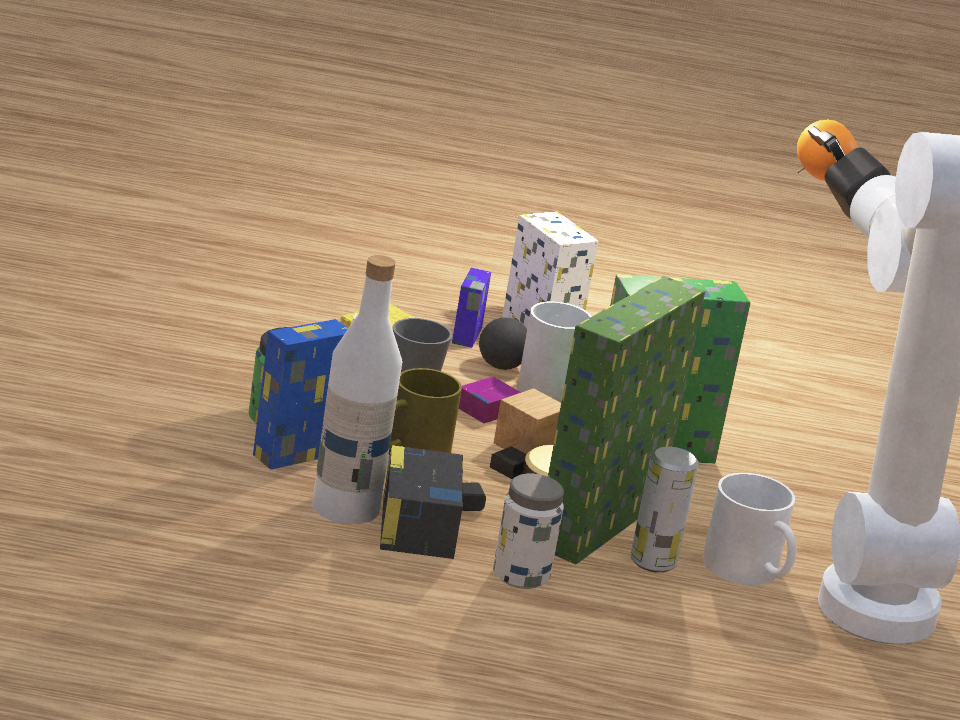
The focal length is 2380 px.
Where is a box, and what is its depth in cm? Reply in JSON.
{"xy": [471, 307], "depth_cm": 306.0}
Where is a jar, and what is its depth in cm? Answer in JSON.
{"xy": [529, 531], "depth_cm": 251.3}
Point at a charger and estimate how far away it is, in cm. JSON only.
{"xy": [473, 497], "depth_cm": 267.9}
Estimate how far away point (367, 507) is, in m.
2.619
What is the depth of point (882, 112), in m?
4.246
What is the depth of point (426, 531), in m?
2.569
